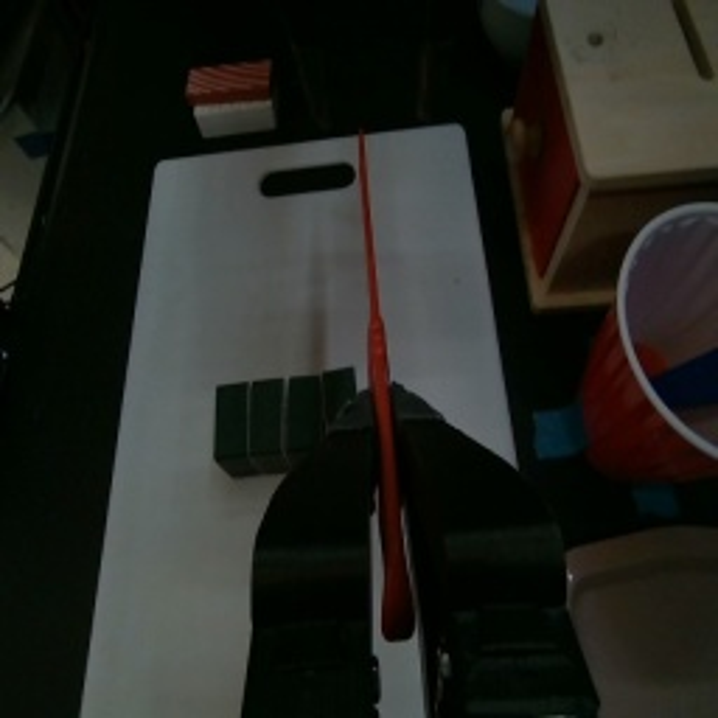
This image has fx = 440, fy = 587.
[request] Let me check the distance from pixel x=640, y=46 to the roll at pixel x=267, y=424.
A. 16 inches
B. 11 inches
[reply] B.
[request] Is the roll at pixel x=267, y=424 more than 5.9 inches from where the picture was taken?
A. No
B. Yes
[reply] B.
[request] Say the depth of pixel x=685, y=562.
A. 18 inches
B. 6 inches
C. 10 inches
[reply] C.
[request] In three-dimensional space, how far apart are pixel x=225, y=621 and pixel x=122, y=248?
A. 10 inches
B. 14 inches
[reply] A.
